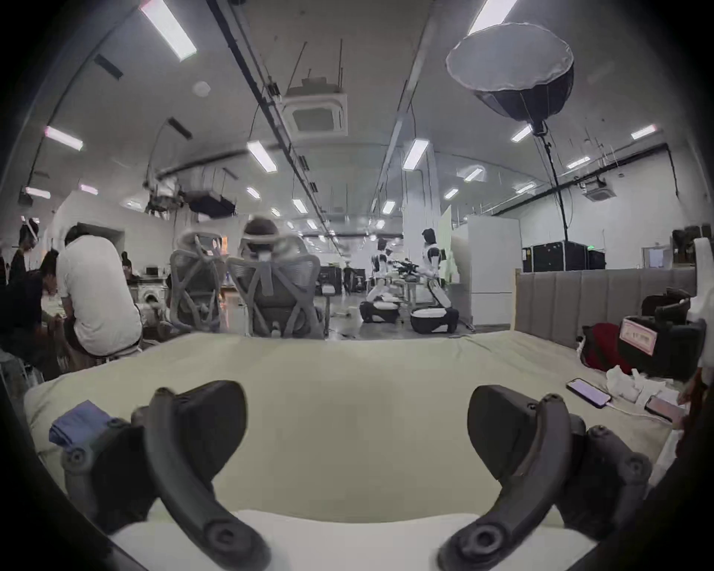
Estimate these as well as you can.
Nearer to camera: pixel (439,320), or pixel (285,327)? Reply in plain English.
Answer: Pixel (285,327) is nearer the lens.
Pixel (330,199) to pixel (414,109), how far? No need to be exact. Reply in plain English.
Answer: Close to 4.7m.
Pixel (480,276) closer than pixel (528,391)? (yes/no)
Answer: No.
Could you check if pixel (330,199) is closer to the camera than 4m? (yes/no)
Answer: No.
